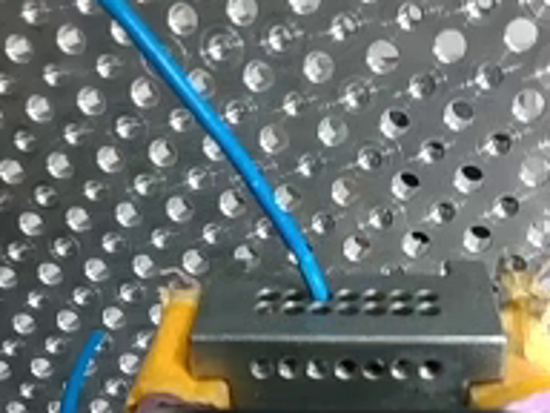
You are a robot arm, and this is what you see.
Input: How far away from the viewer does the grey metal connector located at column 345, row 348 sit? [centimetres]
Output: Its depth is about 11.6 cm.
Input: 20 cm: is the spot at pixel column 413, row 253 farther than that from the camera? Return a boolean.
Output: true
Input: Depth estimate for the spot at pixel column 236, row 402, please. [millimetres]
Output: I'd say 122 mm.
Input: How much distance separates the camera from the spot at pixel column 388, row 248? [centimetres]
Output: Looks like 28.0 cm.
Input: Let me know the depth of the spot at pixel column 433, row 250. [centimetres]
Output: Looks like 27.5 cm.
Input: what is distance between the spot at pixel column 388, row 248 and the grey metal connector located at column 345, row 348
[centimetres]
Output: Roughly 16.6 cm in a straight line.
